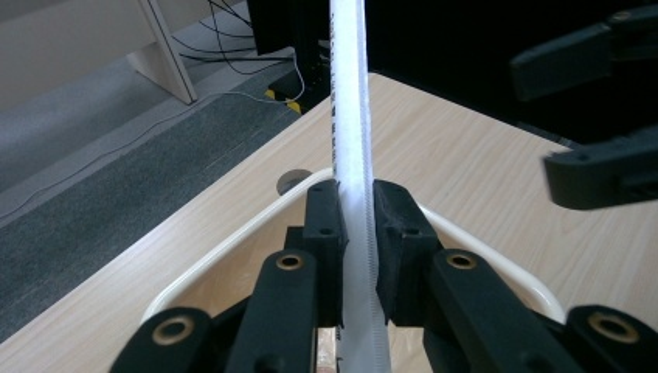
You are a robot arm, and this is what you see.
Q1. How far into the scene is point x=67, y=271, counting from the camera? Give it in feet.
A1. Roughly 3.6 feet

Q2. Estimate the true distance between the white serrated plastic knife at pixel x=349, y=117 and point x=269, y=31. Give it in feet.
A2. Roughly 5.2 feet

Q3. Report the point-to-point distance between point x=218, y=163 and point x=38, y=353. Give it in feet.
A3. Roughly 3.7 feet

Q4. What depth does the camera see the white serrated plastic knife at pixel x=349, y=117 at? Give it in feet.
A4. Roughly 0.3 feet

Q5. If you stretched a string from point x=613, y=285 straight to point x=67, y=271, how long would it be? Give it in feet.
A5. Roughly 4.6 feet

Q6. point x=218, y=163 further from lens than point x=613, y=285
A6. Yes

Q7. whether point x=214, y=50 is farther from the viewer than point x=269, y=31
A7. Yes

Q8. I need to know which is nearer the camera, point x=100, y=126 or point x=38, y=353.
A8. Point x=38, y=353

